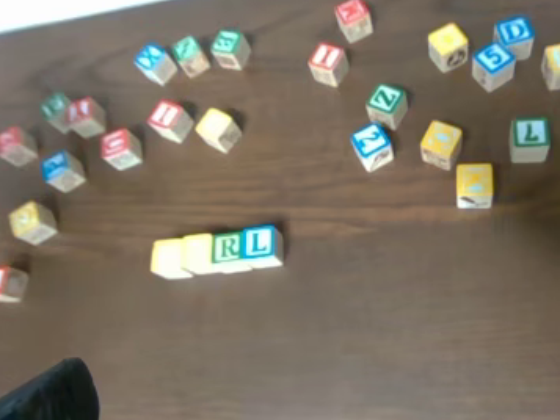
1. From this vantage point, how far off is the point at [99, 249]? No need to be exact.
56 cm.
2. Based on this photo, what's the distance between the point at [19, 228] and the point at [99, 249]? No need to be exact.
9 cm.
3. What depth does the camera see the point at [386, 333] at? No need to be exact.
43 cm.
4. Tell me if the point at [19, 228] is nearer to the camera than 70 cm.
Yes.
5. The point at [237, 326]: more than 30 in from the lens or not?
No.
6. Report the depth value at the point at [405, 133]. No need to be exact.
50 cm.
